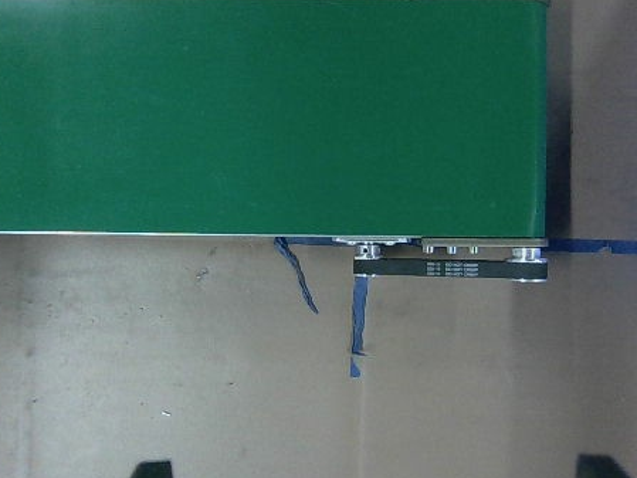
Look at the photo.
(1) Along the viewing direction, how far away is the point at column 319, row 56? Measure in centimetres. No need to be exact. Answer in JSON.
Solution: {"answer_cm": 41}
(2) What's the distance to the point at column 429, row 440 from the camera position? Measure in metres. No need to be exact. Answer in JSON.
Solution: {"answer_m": 0.49}
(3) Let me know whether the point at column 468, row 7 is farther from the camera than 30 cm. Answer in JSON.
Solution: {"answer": true}
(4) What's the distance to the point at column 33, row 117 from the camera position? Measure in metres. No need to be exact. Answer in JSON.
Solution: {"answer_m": 0.42}
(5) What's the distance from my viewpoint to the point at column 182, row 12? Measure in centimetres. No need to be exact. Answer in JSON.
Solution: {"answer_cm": 41}
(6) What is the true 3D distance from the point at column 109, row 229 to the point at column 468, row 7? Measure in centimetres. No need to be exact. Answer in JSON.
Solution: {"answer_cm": 26}
